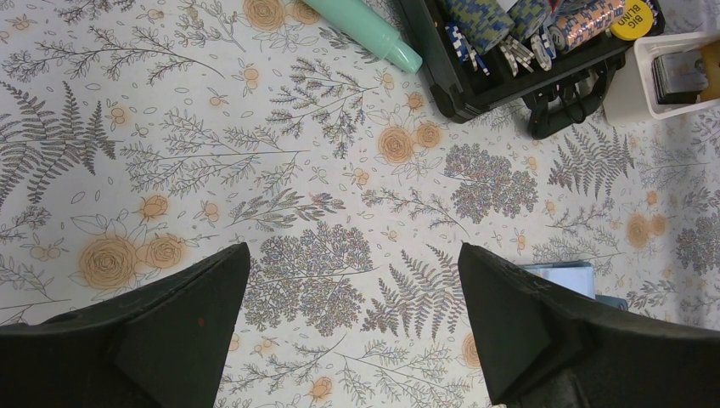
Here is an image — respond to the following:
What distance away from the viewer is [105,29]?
30.5cm

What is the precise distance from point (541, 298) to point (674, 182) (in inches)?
23.46

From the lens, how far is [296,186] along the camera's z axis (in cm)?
34.6

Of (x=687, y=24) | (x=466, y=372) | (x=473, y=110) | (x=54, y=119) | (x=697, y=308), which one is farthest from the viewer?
(x=687, y=24)

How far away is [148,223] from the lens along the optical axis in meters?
0.304

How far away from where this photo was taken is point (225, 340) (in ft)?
0.402

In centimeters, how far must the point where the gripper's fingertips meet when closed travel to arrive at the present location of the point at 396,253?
22.9

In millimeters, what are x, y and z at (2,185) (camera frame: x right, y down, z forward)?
(-274, -17, 275)

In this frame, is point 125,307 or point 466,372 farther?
point 466,372

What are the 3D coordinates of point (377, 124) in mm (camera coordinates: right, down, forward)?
(16, -86, 377)

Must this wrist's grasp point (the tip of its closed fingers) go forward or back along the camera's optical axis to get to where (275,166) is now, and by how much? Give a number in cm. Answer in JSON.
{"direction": "forward", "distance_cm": 19.2}

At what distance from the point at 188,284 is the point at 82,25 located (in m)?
0.324

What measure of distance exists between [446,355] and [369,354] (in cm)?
8.6

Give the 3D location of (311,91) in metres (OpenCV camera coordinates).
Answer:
(-0.050, -0.114, 0.358)

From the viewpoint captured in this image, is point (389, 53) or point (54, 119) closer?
point (54, 119)

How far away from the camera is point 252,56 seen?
1.121ft

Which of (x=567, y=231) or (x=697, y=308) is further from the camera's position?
(x=697, y=308)

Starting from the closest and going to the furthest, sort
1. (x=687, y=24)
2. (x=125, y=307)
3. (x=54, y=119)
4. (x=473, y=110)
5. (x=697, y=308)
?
(x=125, y=307)
(x=54, y=119)
(x=473, y=110)
(x=697, y=308)
(x=687, y=24)

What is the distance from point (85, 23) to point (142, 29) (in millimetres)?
42

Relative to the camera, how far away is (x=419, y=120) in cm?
39.3

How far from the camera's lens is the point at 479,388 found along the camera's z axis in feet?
1.289

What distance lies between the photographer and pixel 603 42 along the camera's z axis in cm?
41.9

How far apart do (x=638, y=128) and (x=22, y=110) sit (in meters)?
0.688

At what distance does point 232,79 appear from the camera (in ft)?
1.098

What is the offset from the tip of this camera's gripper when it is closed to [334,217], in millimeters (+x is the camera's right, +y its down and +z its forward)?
(-25, -10, 206)

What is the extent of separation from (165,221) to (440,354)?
296 mm

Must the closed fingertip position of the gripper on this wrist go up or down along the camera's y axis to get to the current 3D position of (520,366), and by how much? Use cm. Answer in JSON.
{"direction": "down", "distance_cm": 2.3}
